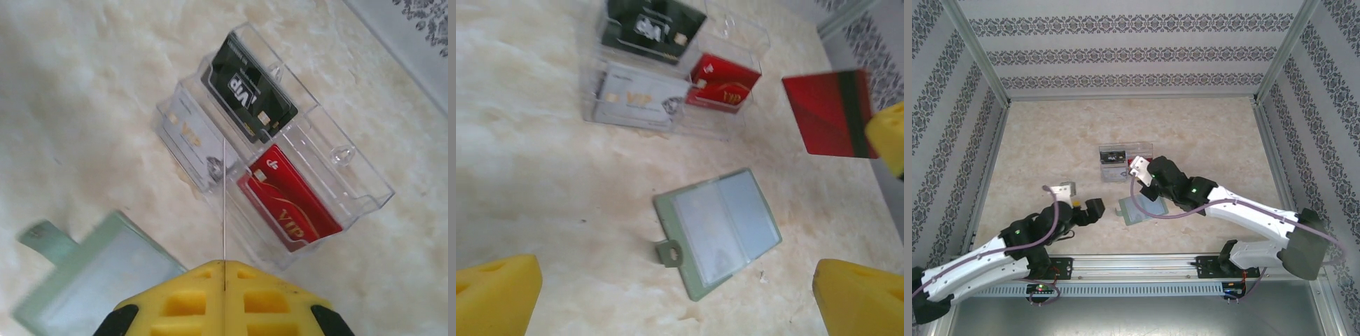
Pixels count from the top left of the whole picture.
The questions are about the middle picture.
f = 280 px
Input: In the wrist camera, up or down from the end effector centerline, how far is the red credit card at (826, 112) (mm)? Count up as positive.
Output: 23
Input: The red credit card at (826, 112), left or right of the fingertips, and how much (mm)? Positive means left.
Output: -107
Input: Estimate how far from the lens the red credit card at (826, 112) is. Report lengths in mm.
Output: 197
